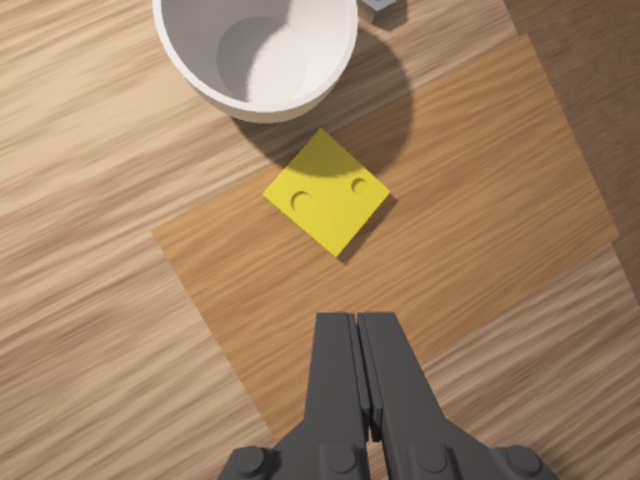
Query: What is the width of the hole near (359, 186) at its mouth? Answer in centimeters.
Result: 1.4
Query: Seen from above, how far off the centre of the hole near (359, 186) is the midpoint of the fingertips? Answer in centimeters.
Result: 8.1
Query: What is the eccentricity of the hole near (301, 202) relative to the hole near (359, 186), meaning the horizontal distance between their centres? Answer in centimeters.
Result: 4.9
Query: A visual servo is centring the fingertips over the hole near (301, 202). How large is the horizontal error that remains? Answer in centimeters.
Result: 5.4
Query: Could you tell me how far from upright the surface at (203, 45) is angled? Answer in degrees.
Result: 36
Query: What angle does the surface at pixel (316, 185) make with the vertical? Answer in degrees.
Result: 90
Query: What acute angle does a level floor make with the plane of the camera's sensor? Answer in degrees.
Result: 8
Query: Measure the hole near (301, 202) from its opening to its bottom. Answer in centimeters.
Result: 0.3
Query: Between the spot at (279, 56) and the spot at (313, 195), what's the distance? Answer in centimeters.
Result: 11.5
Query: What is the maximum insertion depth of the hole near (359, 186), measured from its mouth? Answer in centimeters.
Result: 0.4
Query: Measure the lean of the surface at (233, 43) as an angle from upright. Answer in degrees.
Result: 90
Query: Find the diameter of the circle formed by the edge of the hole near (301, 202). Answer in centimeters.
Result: 1.8
